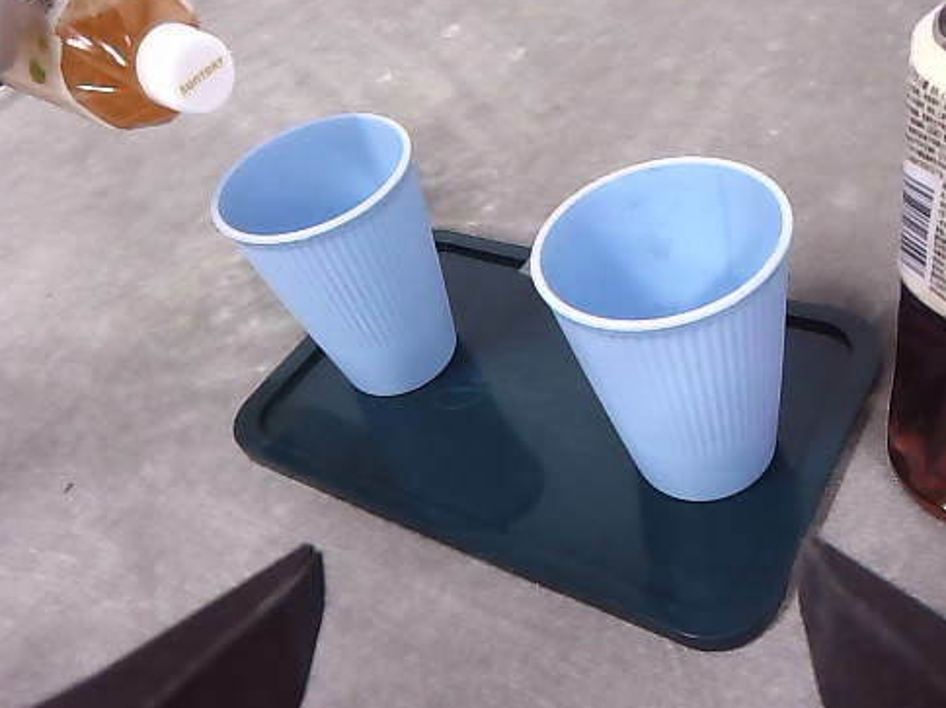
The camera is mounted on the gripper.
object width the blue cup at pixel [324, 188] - 7.2 cm
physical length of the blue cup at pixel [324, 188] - 11.7 cm
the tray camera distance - 36.6 cm
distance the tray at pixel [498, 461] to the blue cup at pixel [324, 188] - 14.2 cm
